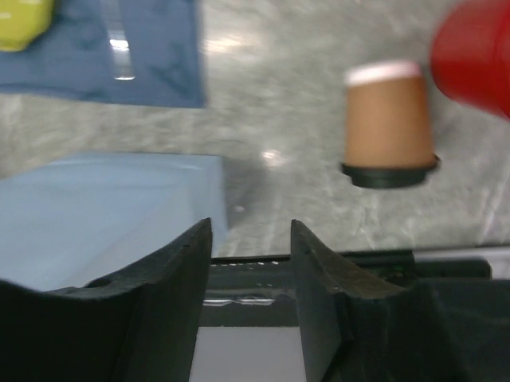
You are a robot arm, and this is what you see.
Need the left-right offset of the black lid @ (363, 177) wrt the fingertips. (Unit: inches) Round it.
right by 4 inches
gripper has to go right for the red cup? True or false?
true
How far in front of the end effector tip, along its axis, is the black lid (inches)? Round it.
4 inches
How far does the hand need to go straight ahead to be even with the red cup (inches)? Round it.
5 inches
